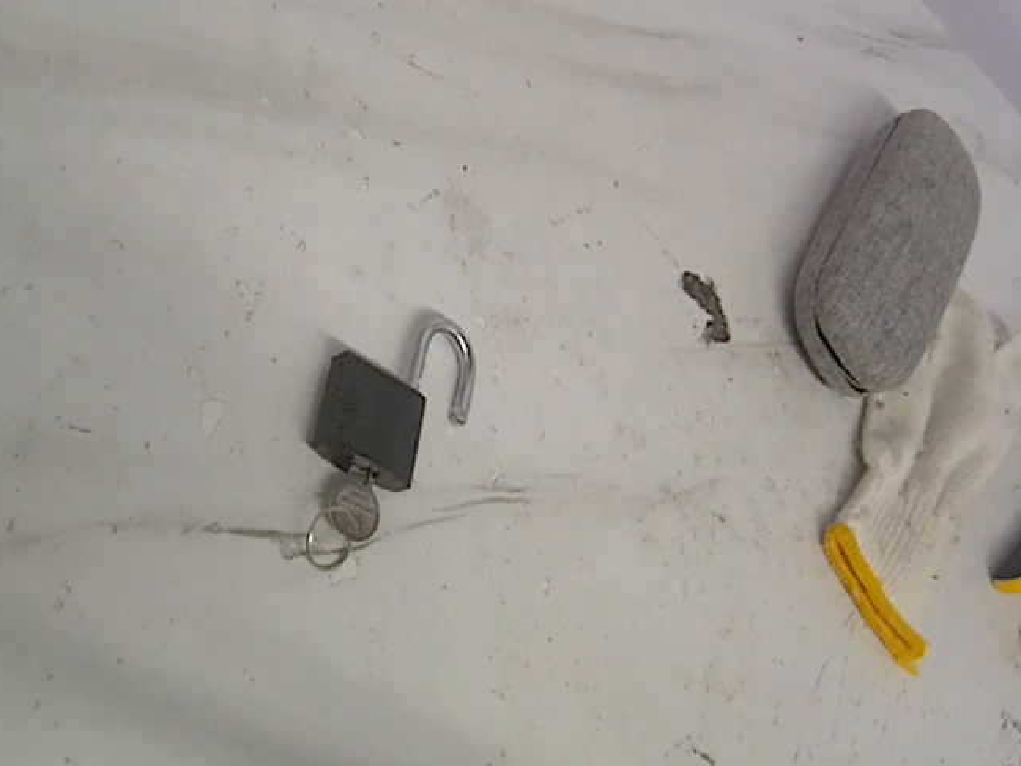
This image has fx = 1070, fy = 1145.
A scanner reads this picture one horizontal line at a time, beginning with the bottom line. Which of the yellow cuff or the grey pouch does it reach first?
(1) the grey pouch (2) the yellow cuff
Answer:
2
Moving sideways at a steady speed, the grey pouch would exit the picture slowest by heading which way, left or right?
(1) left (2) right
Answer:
1
